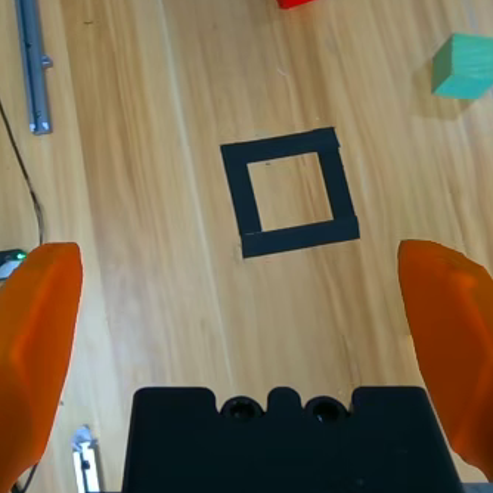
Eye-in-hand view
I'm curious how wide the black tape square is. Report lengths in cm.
That'd be about 9.9 centimeters.

